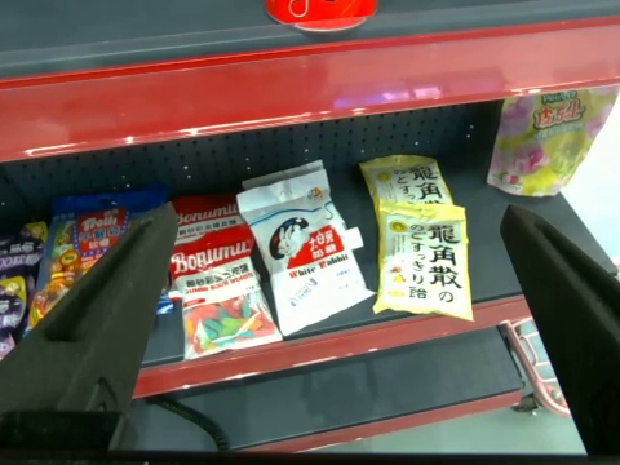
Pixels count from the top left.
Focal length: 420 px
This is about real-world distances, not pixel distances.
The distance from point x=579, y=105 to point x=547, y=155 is 8.2 cm.
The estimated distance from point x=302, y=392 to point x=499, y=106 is 66.0 cm.
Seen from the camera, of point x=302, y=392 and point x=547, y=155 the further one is point x=302, y=392.
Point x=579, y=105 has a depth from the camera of 63.9 cm.
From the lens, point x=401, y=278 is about 59.3 cm away.
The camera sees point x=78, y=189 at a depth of 65.4 cm.
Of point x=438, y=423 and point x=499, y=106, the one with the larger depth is point x=438, y=423.
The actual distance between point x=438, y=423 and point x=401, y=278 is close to 53.7 cm.
